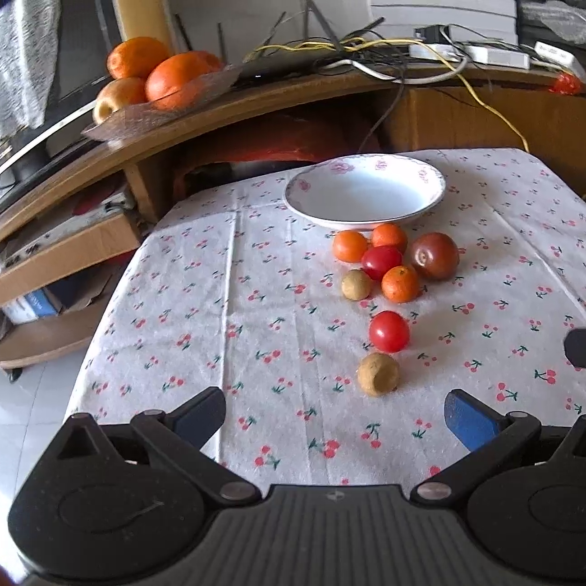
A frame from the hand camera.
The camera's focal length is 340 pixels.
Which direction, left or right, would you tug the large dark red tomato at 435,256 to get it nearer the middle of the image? left
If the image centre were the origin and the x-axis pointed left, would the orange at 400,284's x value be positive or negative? negative
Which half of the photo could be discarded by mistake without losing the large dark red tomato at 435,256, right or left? left
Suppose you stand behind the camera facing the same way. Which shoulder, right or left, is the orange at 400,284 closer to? right
